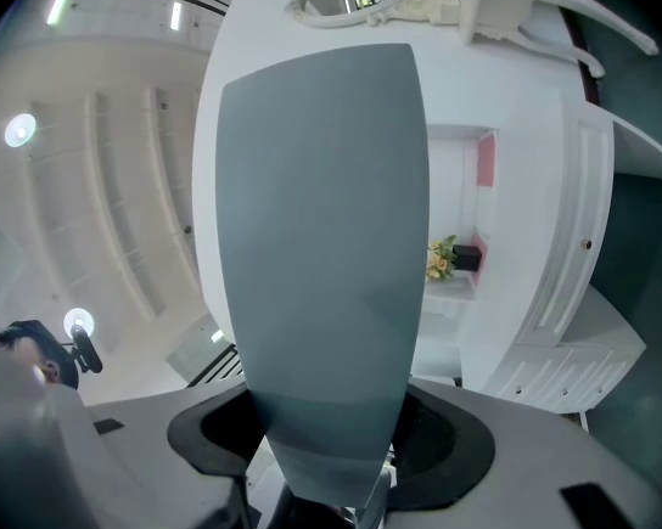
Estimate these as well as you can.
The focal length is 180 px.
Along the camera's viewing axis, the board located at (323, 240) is 6 cm out.
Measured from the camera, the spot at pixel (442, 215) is 85 cm away.
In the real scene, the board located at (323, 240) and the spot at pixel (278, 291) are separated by 3 cm, point to point.
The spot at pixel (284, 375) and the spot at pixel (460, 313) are 113 cm apart.
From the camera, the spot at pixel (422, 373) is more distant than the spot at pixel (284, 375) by 122 cm.
